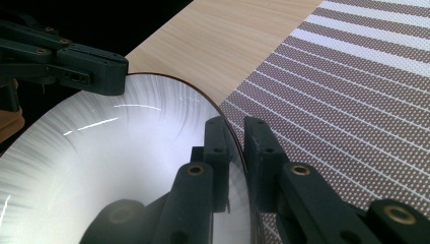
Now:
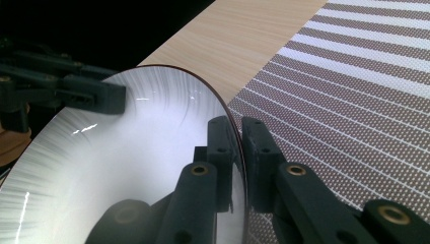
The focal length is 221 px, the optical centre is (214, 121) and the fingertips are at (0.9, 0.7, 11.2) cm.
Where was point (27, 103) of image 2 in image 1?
[16, 79]
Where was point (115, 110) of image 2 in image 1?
[113, 91]
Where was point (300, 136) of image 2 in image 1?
[303, 135]
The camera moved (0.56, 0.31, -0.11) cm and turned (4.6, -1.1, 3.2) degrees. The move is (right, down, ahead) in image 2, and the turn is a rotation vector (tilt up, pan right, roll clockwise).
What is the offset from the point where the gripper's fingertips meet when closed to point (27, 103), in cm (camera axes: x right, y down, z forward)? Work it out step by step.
Same point in image 1: (16, 79)
Lens distortion: small
Without the rotation = (16, 79) rotated by (-4.6, 1.1, -3.2) degrees = (24, 108)
Parallax in y = 108 - 103 = 5 px, too small to triangulate
Depth ~ 15.3 cm
Right of the camera ~ -13.1 cm
Down from the camera ~ -1.3 cm
From the fingertips = (right, down, depth) - fingertips = (-13.1, -1.3, 15.3) - (0.9, 0.7, 11.2) = (-14.0, -2.0, 4.1) cm
Between the fingers? no
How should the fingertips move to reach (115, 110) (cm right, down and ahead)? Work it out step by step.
Same point in image 1: (113, 91)
Lens distortion: small
Without the rotation = (113, 91) rotated by (-4.6, 1.1, -3.2) degrees = (118, 115)
Parallax in y = 115 - 110 = 5 px, too small to triangulate
Depth ~ 16.5 cm
Right of the camera = (x - centre x) * depth / focal length = (115 - 214) * 16.5 / 221 = -7.4 cm
Down from the camera = (y - centre y) * depth / focal length = (110 - 121) * 16.5 / 221 = -0.8 cm
From the fingertips = (right, down, depth) - fingertips = (-7.4, -0.8, 16.5) - (0.9, 0.7, 11.2) = (-8.3, -1.5, 5.3) cm
Between the fingers? no
